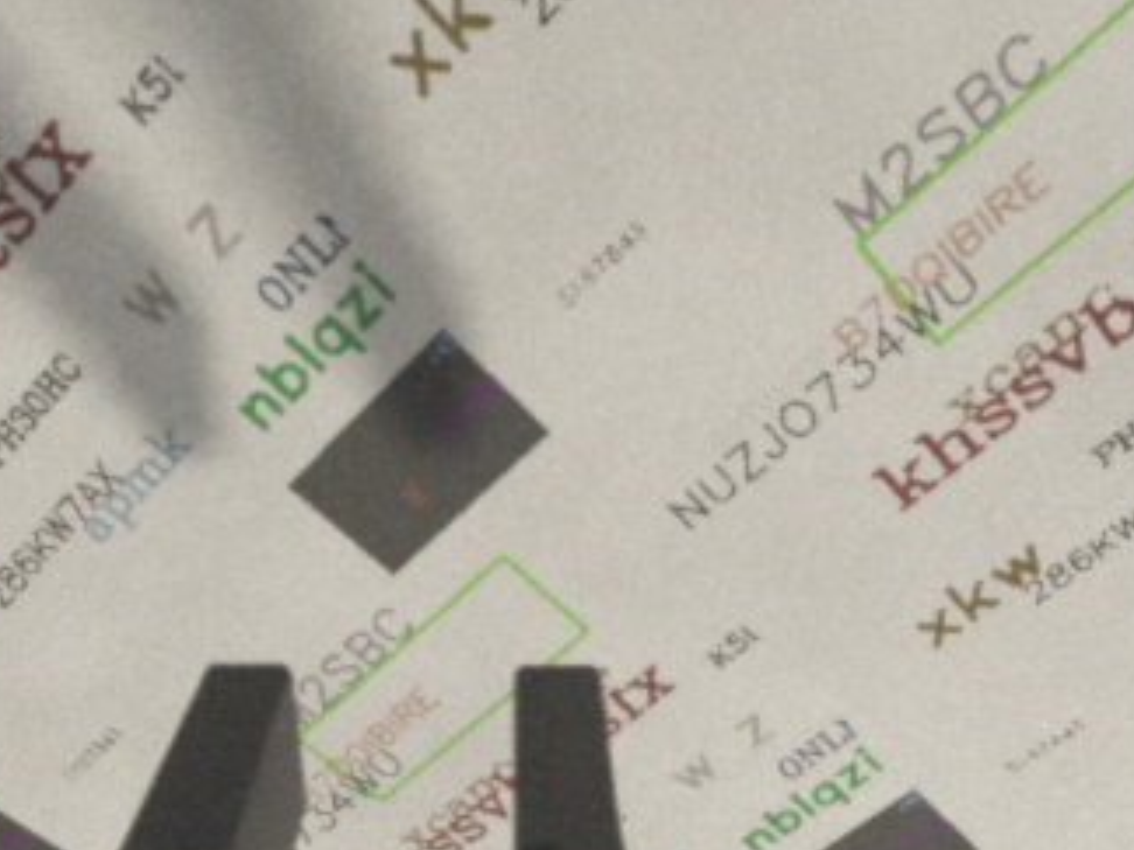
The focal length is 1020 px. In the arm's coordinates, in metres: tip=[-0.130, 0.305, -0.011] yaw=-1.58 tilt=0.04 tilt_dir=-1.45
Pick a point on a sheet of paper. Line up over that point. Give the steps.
Sheet of paper: pixel (540, 379)
Spot straight below the gripper: (424, 561)
Gap right in the image ≈ 0.014 m
Gap up in the image ≈ 0.023 m
Image right, in the arm's axes = (cos(yaw), sin(yaw)) = (cos(-1.58), sin(-1.58)) = (-0.009, -1.000)
Image up, in the arm's axes = (-sin(yaw), cos(yaw)) = (1.000, -0.009)
Move = gap right × image right + gap up × image up = 0.014 × (-0.009, -1.000) + 0.023 × (1.000, -0.009) = (0.023, -0.014) m
New position = tip + move = (-0.130, 0.305) + (0.023, -0.014) = (-0.107, 0.291) m
Distance to move = √(0.023² + (-0.014)²) = 0.027 m
Lined up already (within 0.02 m)? 0.027 ≥ 0.02, so no
